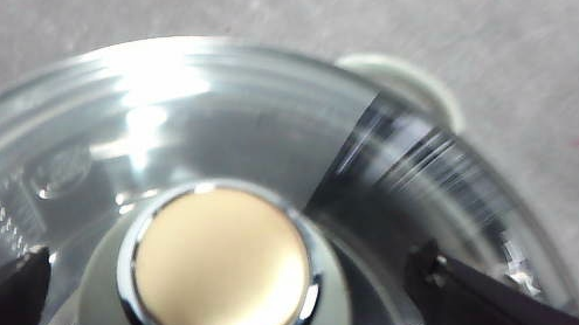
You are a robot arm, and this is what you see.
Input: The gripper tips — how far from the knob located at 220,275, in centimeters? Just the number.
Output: 1.0
